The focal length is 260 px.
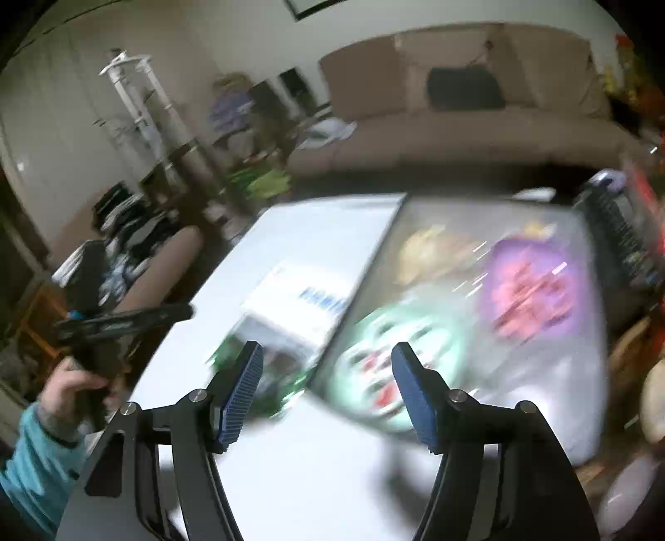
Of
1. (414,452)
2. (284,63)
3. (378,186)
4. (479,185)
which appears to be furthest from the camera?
(284,63)

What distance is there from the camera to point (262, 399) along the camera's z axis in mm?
362

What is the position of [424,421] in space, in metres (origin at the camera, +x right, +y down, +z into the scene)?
(0.033, 0.048, 0.072)

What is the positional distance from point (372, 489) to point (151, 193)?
180.8cm

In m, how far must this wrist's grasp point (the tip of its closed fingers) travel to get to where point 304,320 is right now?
0.284

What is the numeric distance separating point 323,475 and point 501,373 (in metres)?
0.240

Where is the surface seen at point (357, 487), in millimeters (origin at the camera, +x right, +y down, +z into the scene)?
(37, 250, 227)

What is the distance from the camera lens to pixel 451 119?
0.868m

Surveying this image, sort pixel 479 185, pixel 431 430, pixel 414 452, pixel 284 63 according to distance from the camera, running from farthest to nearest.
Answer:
pixel 284 63 > pixel 479 185 > pixel 414 452 > pixel 431 430

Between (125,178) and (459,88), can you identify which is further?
(125,178)

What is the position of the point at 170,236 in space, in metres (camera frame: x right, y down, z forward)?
(-0.771, -0.203, 1.086)

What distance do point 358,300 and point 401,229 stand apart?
14.8 centimetres

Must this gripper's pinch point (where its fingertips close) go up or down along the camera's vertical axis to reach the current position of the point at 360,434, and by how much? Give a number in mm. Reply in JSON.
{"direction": "down", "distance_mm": 161}

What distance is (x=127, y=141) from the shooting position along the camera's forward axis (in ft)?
3.617

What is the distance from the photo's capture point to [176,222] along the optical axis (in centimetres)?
111.1

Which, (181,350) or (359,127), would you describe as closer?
(181,350)

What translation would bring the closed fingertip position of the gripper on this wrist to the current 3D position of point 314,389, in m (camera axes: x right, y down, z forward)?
(-0.013, 0.075, 0.109)

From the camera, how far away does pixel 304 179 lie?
1238 millimetres

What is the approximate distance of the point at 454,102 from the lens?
90.9cm

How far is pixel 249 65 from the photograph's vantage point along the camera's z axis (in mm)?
1432

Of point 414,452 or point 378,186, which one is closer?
point 414,452

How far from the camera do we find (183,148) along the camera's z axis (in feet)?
3.885

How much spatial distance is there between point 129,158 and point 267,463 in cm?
180.2

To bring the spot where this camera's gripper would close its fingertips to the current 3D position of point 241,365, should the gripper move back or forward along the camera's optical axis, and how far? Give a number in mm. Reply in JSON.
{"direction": "back", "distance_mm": 35}

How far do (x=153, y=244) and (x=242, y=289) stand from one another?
775 millimetres

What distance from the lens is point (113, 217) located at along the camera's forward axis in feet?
2.951

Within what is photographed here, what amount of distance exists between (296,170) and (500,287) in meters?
1.199
